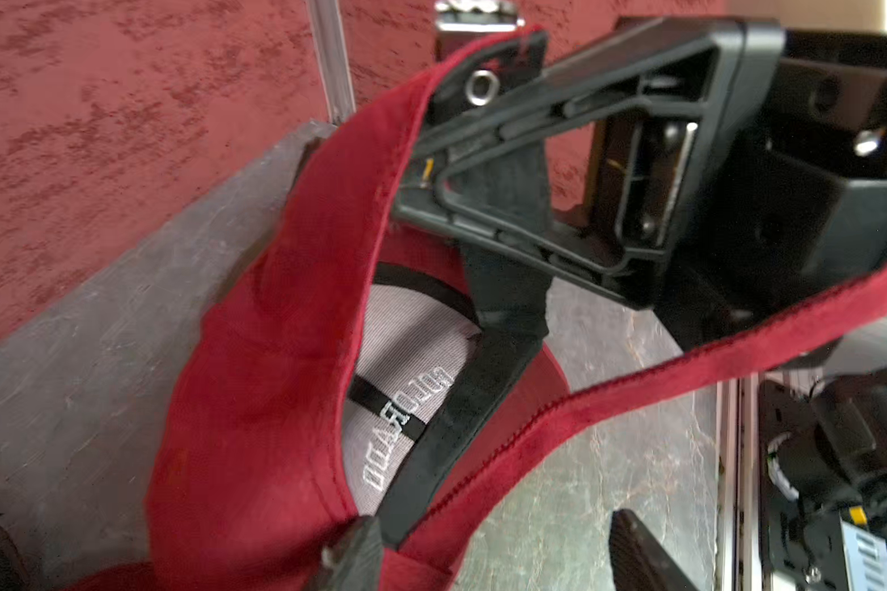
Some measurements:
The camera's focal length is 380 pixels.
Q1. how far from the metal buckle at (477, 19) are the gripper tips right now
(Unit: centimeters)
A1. 11.3 centimeters

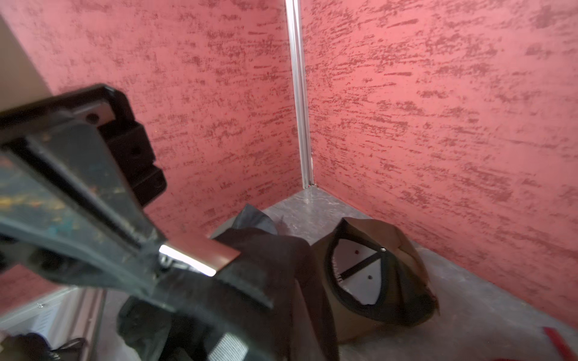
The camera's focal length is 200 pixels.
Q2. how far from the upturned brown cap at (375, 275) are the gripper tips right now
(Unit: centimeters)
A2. 44.1 centimeters

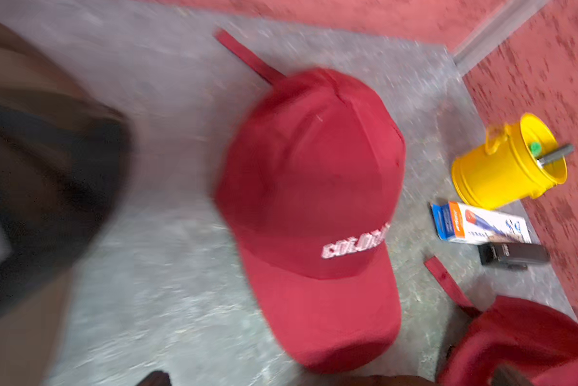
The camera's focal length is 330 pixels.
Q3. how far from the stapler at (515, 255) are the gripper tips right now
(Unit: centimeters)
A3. 43.7 centimeters

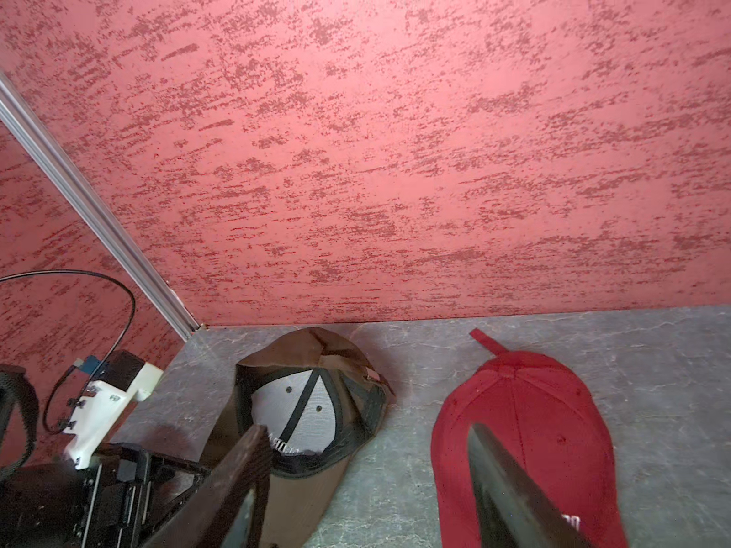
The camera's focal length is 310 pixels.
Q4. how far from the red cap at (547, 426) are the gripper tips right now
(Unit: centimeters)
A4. 25.7 centimeters

